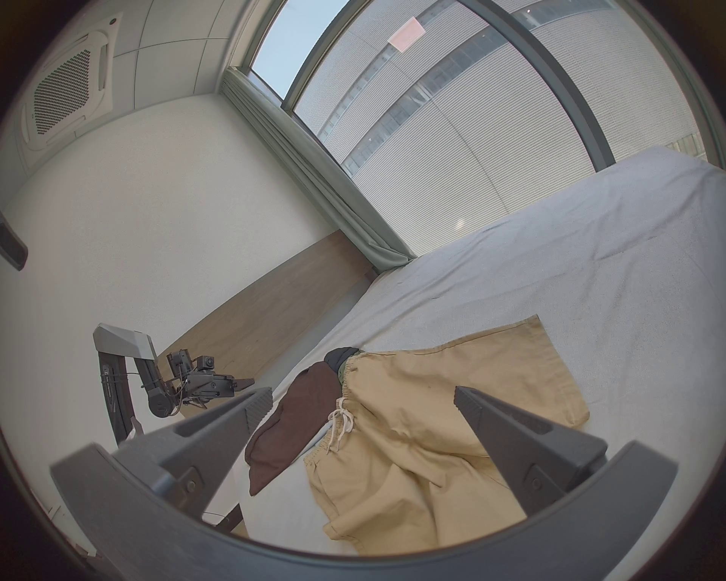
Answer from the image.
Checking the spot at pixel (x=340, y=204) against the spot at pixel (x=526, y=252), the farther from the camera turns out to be the spot at pixel (x=340, y=204).
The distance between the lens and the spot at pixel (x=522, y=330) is 29 centimetres.
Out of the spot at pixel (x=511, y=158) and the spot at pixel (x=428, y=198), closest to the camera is the spot at pixel (x=511, y=158).
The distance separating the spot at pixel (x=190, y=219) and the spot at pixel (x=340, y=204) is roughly 95 centimetres.
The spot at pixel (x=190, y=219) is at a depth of 88 centimetres.
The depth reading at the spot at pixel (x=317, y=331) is 111 centimetres.
